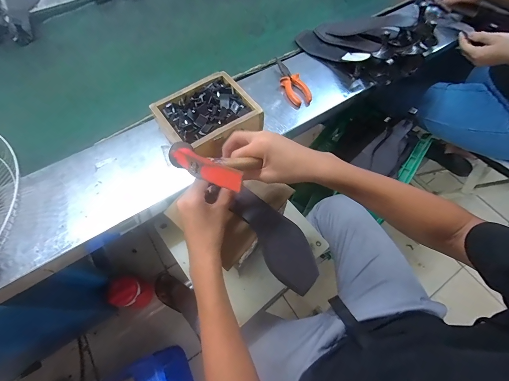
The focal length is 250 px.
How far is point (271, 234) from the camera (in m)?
0.41
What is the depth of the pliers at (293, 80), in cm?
60.8
